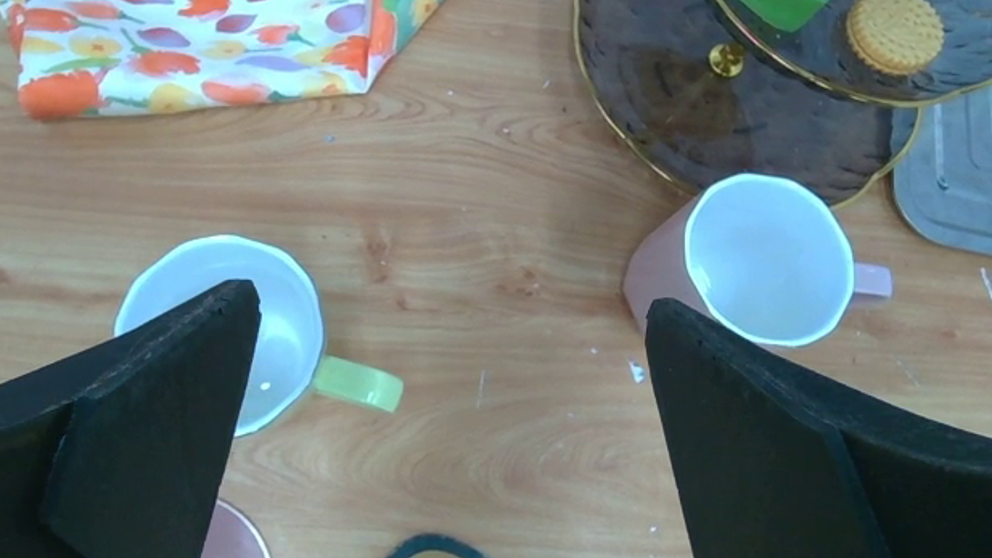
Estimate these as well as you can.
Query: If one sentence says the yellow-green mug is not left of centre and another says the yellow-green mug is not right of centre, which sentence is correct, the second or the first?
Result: the second
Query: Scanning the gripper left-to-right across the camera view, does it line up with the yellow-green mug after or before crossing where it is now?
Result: before
